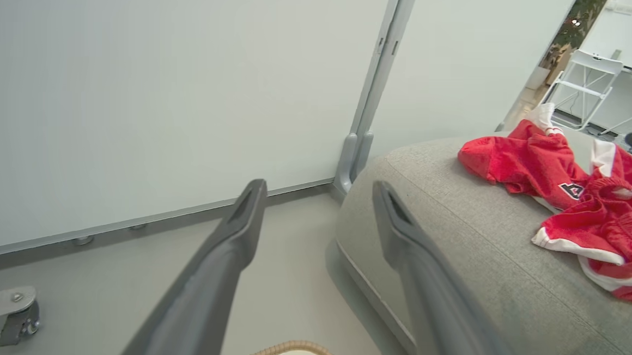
Along the viewing direction, how far away is the spot at [56, 302]? A rough figure will do. Answer in a sentence. The picture puts the spot at [56, 302] at a depth of 18 inches.
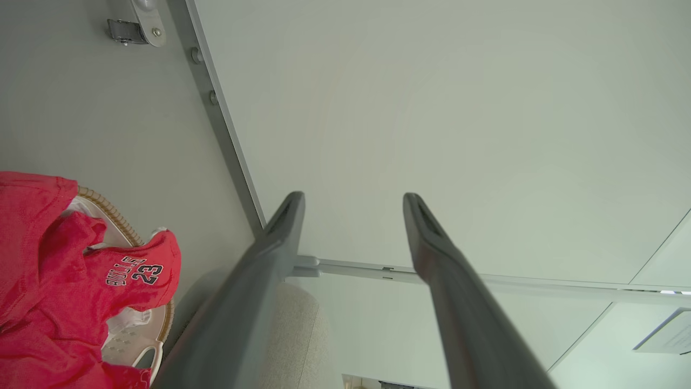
Along the viewing direction, how far away is the spot at [197, 61]? A rough figure will do. Answer in a sentence. The picture puts the spot at [197, 61] at a depth of 25 inches.
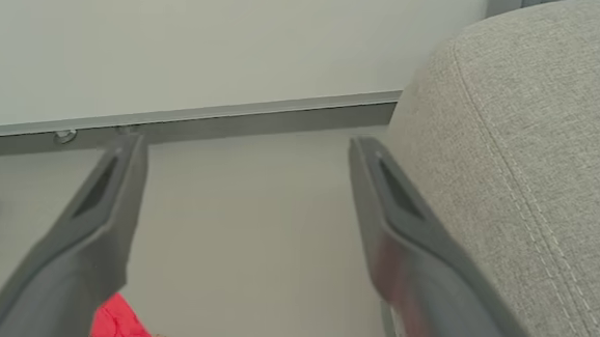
Along the viewing direction, how far away is the spot at [2, 16]? A rough figure will do. Answer in a sentence. The picture puts the spot at [2, 16] at a depth of 24 inches.
